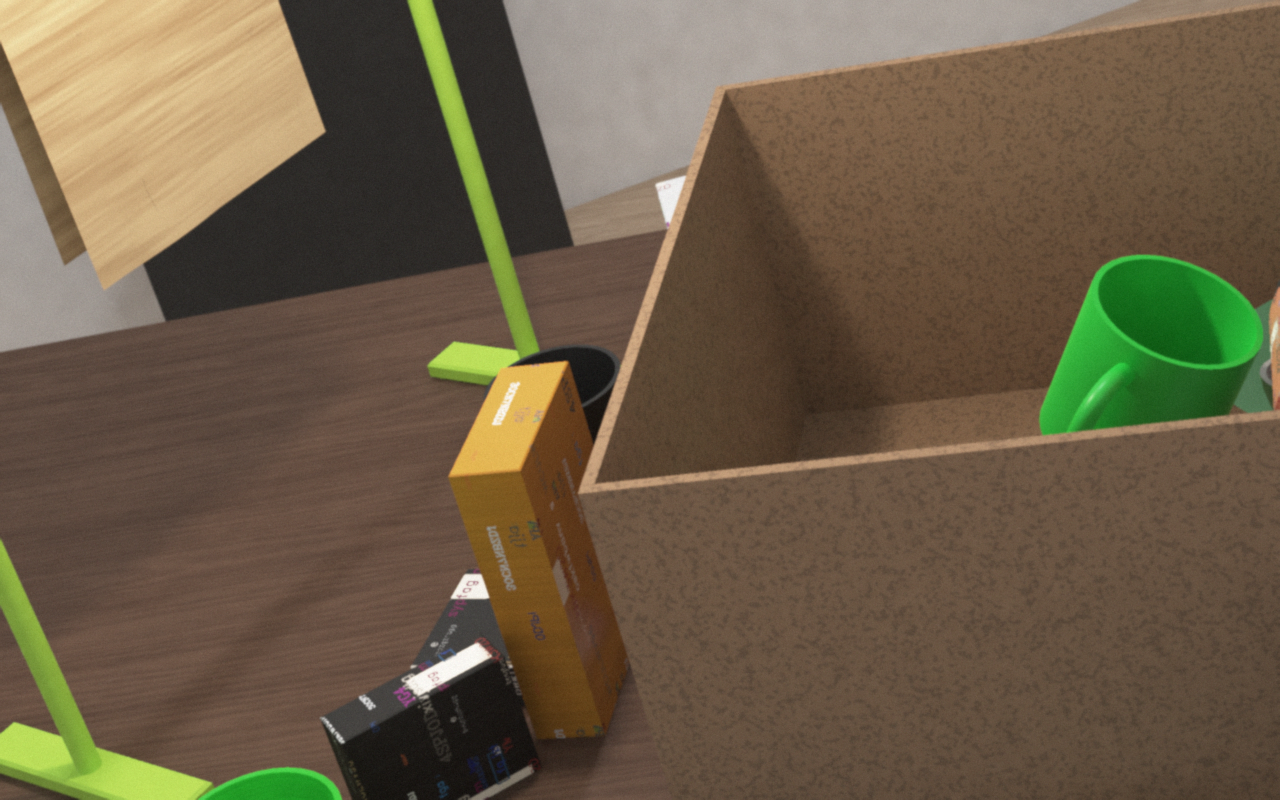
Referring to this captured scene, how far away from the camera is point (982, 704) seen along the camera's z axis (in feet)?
3.452

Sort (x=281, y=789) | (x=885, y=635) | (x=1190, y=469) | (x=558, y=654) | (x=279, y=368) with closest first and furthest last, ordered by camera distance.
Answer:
(x=1190, y=469) < (x=885, y=635) < (x=281, y=789) < (x=558, y=654) < (x=279, y=368)

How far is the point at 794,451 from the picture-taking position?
1418 mm

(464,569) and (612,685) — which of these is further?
(464,569)

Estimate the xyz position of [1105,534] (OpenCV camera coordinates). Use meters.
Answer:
(0.190, 0.055, 0.994)

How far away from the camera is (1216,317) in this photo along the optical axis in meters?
1.141

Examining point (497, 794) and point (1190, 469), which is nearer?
point (1190, 469)

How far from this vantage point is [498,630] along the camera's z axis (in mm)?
1301

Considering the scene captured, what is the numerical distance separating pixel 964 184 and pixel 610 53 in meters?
2.517

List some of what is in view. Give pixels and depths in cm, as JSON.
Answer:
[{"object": "mug", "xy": [1165, 325], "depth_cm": 115.9}]

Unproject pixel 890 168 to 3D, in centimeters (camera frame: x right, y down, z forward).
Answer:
(14.0, -12.9, 136.1)

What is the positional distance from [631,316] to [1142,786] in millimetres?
648

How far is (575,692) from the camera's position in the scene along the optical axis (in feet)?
4.046

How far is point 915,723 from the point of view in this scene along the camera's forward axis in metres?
1.064

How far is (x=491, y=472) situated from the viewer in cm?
116.8

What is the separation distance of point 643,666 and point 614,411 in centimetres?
11.3

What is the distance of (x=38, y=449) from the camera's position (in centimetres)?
167.1

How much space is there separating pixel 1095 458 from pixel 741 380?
1.185 ft
